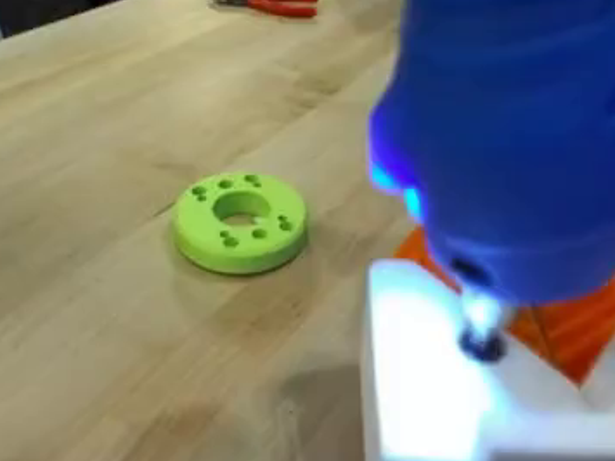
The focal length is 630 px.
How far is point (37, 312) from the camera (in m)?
0.36
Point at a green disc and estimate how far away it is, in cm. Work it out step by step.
Location: (238, 224)
Endpoints: (174, 223), (305, 223)
Span in pixels = 305 − 174 = 131 px
Real span ≈ 8.4 cm
Depth = focal length × real span ÷ span in pixels = 630 × 8.4 ÷ 131 = 40.4 cm
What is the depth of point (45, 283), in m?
0.38
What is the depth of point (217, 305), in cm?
37.6
